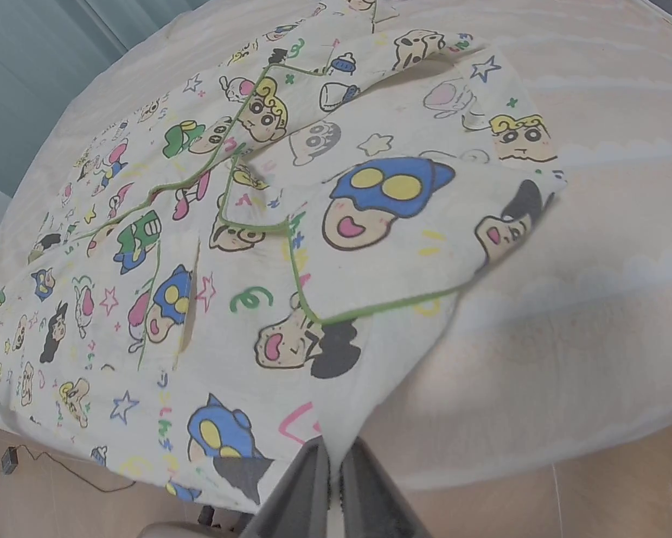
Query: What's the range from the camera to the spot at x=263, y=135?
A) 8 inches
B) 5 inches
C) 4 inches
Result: A
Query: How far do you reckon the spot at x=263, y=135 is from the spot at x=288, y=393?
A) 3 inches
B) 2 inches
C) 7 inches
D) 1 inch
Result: C
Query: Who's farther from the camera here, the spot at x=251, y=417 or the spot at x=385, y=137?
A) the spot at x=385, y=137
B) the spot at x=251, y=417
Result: A
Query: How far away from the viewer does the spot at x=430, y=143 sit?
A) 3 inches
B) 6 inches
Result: B
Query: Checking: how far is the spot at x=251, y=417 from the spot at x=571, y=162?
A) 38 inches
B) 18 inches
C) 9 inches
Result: C
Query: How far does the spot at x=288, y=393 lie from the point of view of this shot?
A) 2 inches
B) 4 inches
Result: B
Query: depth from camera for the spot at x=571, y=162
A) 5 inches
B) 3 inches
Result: A
